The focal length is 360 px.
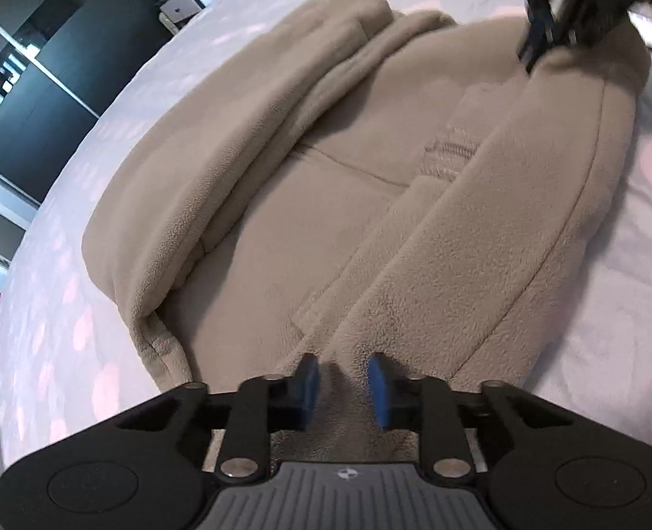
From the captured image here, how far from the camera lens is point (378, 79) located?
12.88 inches

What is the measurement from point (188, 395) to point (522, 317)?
0.144m

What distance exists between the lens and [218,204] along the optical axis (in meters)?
0.299

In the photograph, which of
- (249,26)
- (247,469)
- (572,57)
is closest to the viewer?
(247,469)

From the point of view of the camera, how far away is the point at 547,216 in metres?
0.159

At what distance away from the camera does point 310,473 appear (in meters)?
0.060

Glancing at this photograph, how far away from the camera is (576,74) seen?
0.195 metres

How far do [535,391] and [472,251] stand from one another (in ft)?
0.319

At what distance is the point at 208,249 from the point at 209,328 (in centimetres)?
7.7

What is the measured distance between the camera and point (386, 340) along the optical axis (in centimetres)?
16.2

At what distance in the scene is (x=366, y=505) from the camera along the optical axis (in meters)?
0.051

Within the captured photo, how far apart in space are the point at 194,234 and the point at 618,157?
32.7cm

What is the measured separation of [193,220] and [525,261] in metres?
0.247

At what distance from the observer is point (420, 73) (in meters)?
0.307

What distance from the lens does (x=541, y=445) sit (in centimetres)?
5.9

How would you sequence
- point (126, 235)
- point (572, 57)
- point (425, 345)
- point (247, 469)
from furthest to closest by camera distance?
point (126, 235)
point (572, 57)
point (425, 345)
point (247, 469)

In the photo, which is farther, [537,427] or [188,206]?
[188,206]

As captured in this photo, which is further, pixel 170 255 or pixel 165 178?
pixel 165 178

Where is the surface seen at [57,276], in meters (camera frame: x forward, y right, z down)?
(0.635, -0.595, 0.020)

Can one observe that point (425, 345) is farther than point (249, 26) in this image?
No

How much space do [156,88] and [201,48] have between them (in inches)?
6.73

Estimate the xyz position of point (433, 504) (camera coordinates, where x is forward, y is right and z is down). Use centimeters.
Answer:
(4.9, 1.8, 4.1)

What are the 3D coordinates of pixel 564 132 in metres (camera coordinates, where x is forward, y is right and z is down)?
(0.181, 0.149, -0.086)
